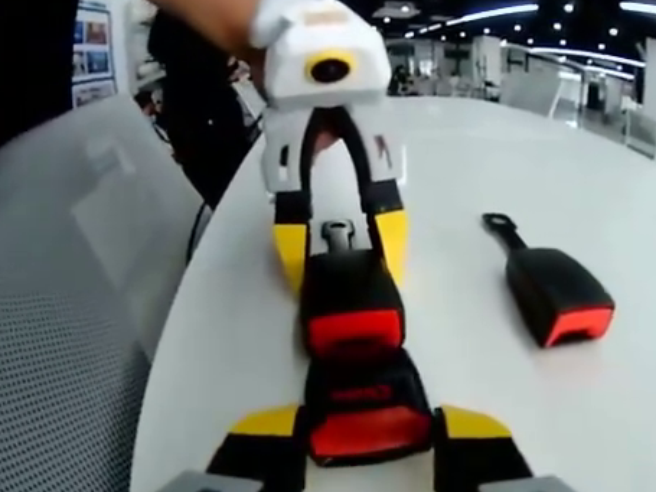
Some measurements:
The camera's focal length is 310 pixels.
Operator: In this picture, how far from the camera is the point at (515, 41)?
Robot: 421.9 centimeters from the camera.
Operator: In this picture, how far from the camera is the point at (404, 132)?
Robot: 61.7 centimeters from the camera.
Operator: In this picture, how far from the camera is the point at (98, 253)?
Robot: 18.2 centimeters from the camera.
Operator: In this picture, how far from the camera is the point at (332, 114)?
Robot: 20.2 centimeters from the camera.
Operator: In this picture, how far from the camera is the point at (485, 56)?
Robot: 463.8 centimeters from the camera.
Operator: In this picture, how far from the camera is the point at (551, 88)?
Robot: 101.9 centimeters from the camera.
